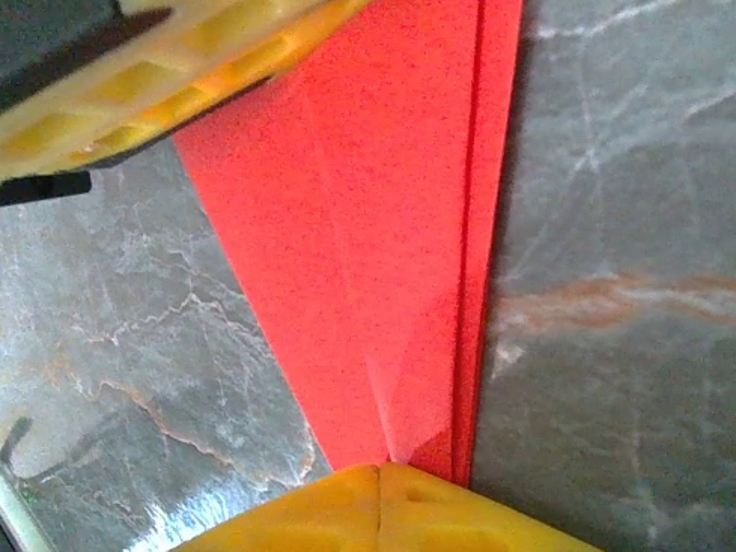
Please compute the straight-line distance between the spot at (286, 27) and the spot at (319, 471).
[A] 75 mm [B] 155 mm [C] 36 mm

A

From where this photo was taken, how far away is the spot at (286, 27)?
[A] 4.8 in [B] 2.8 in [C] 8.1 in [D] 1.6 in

B

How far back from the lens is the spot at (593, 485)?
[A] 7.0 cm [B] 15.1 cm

A

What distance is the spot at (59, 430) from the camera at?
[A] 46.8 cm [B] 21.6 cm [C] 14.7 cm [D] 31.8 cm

B

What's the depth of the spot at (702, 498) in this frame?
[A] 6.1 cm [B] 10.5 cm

A

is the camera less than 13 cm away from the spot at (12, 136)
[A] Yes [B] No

A

